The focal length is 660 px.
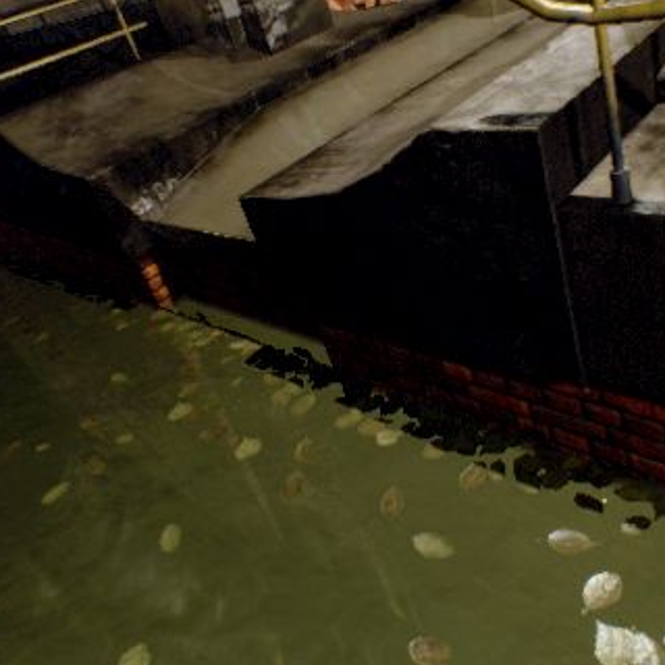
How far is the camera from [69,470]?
968 centimetres

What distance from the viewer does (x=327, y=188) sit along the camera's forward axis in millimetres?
2744

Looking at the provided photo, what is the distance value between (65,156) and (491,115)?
3.72m

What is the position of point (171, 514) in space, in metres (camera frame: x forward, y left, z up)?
(8.07, 1.79, -1.97)

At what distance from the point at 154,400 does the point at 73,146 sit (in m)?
2.62

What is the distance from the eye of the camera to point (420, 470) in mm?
3760

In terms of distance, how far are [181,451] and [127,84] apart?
11.8 ft

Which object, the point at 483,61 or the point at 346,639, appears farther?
the point at 346,639

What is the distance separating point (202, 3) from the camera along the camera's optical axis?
5.94m

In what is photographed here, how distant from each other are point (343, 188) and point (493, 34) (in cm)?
317

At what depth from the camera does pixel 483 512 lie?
3560 mm

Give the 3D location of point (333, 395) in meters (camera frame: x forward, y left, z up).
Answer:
(4.40, -0.02, -0.37)

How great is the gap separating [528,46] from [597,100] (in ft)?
6.23

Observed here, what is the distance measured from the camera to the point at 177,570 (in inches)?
303

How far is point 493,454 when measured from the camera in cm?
317

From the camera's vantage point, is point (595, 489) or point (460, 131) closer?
point (460, 131)

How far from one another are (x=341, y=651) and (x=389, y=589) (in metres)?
0.84

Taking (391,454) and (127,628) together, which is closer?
(391,454)

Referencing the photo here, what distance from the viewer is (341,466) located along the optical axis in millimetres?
4982

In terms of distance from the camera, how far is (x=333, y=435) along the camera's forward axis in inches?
188

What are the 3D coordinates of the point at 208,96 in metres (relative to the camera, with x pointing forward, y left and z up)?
(5.26, 1.00, 1.94)

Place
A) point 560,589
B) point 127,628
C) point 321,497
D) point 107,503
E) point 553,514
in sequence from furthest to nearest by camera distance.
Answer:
1. point 107,503
2. point 127,628
3. point 321,497
4. point 560,589
5. point 553,514

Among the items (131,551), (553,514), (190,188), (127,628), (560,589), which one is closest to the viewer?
(553,514)
